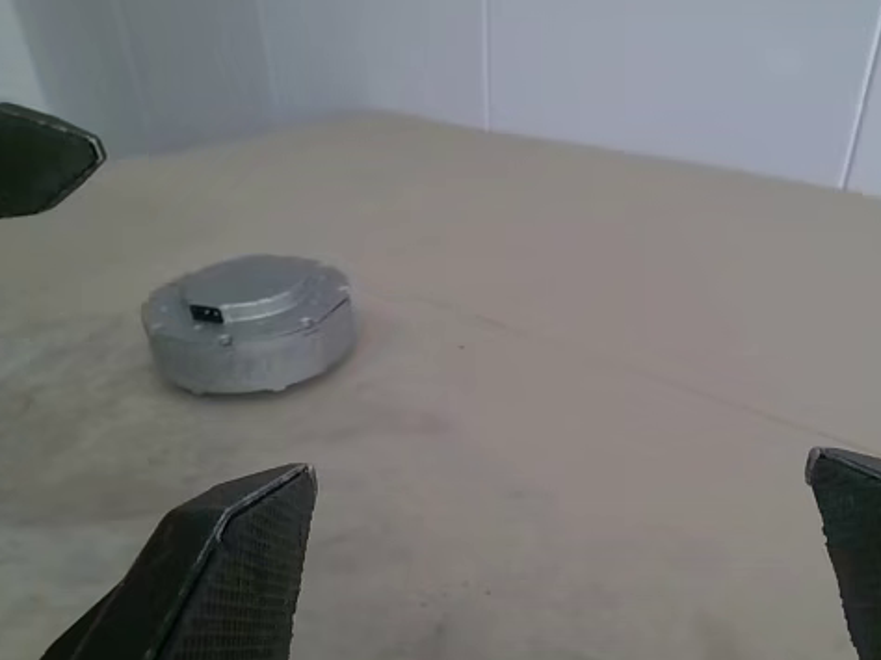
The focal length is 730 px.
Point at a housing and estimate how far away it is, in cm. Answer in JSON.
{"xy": [249, 324], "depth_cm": 30.4}
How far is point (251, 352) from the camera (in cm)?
29.8
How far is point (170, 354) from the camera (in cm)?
30.0
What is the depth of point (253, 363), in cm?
30.1
